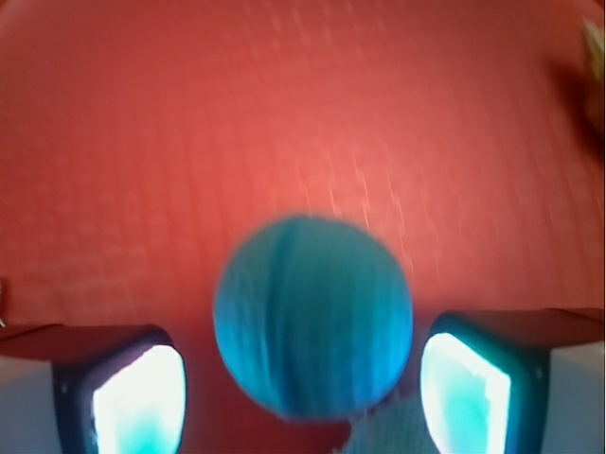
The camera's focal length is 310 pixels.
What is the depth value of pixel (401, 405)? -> Roughly 8.4 cm.
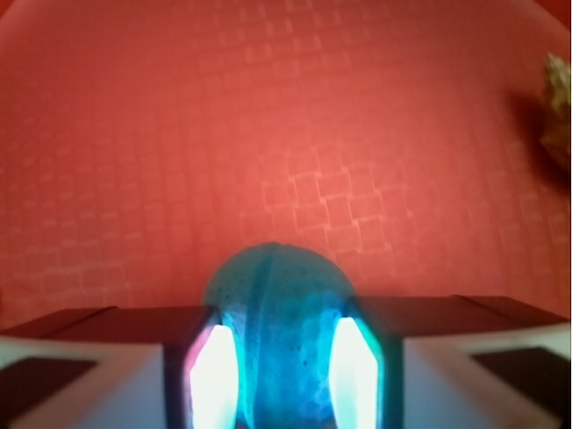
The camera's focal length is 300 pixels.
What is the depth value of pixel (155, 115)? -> Roughly 10.4 cm.
